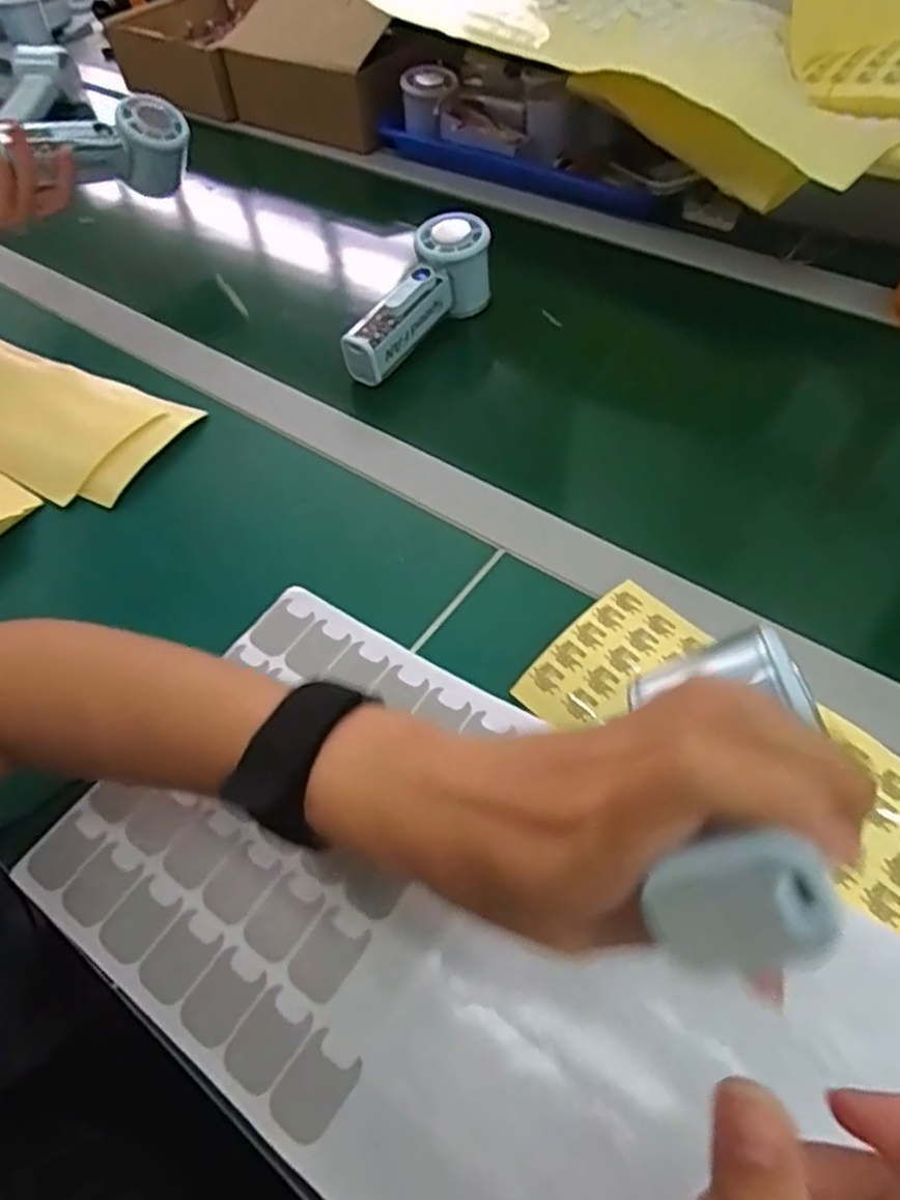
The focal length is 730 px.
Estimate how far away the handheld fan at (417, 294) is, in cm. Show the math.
Opposite edges: (482, 219), (366, 387)
True span ≈ 15.9 cm
Apparent span = √((482 − 366)² + (387 − 219)²) = 204 px
Distance from the camera = focal length × true span ÷ apparent span = 730 × 15.9 ÷ 204 = 56.9 cm
